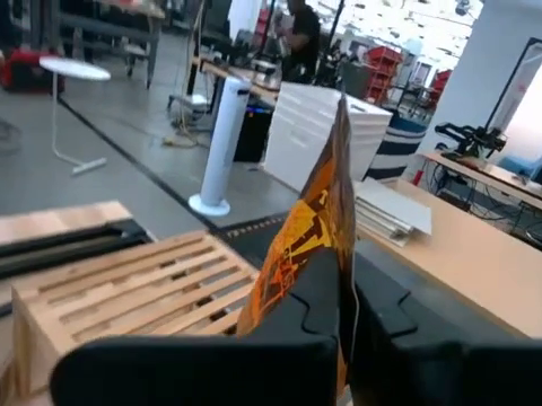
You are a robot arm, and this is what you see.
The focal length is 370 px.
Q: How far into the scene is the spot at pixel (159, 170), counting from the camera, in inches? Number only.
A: 112.1
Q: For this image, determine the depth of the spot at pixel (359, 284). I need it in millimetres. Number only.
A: 77
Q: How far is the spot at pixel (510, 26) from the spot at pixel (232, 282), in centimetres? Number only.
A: 402.4
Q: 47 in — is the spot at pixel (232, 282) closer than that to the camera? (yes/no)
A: Yes.
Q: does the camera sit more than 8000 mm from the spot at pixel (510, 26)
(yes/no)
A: No.
